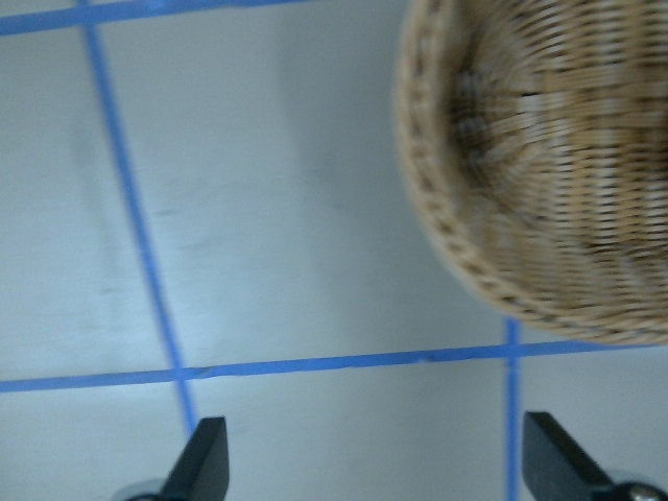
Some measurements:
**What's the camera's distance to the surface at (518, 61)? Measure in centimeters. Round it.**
27 centimeters

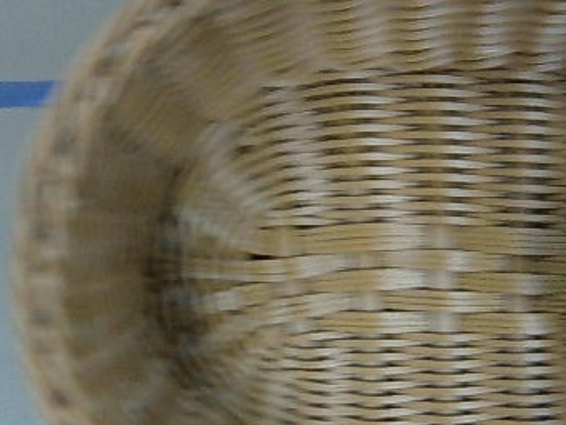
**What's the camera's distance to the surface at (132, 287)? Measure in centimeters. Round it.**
29 centimeters

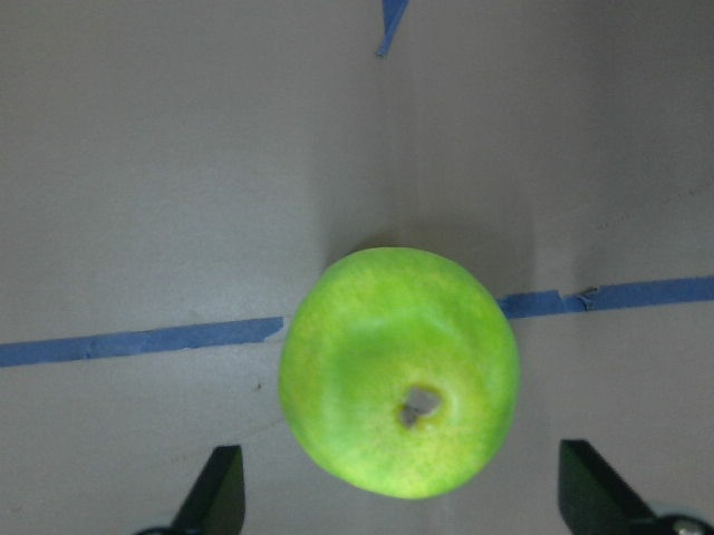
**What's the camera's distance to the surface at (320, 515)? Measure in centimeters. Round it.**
23 centimeters

